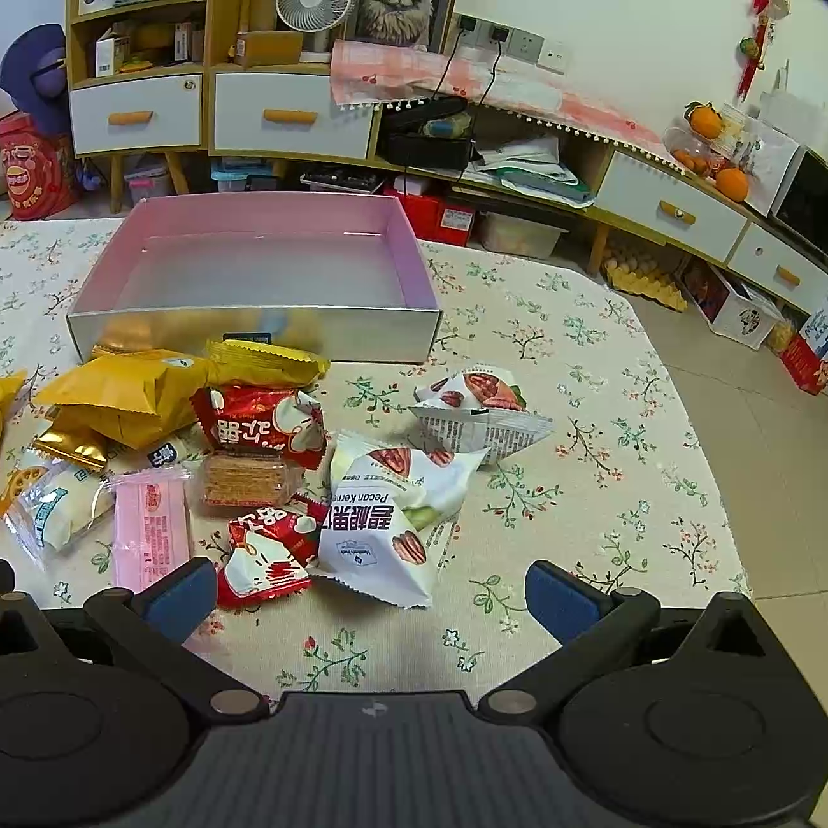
- Please work out how wide the red packet located at <248, 418> is. Use a full sentence.
- The red packet located at <248, 418> is roughly 3.0 cm across.
- Whats the length of the red packet located at <248, 418>
Use a full sentence.
- Along its longest axis, the red packet located at <248, 418> measures 7.1 cm.
- How far apart, point to point, are the box located at <327, 274> and the yellow bag located at <132, 398>? Use a full sentence.
- The direct distance between the box located at <327, 274> and the yellow bag located at <132, 398> works out to 24.0 cm.
- Range to the yellow bag located at <132, 398>? Use a full sentence.
- In this image, the depth of the yellow bag located at <132, 398> is roughly 18.9 cm.
